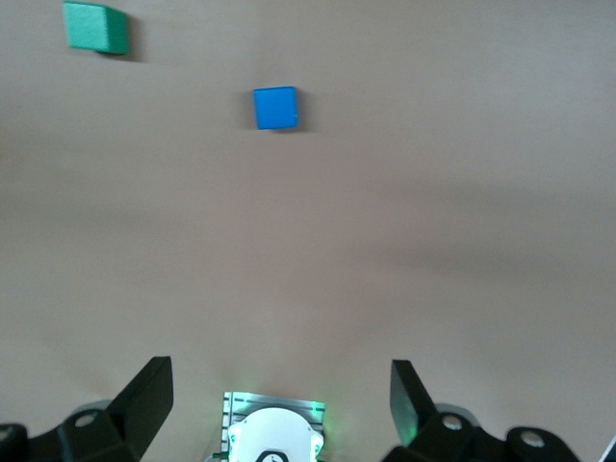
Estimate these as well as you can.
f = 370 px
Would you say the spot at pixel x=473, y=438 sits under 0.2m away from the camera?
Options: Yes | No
Yes
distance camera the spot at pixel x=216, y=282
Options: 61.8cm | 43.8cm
61.8cm
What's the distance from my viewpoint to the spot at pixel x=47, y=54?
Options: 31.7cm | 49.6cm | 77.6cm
49.6cm
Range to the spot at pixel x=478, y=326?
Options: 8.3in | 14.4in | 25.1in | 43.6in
25.1in
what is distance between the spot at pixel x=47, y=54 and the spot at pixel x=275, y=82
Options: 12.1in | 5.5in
12.1in
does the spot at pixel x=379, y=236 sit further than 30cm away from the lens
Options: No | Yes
Yes
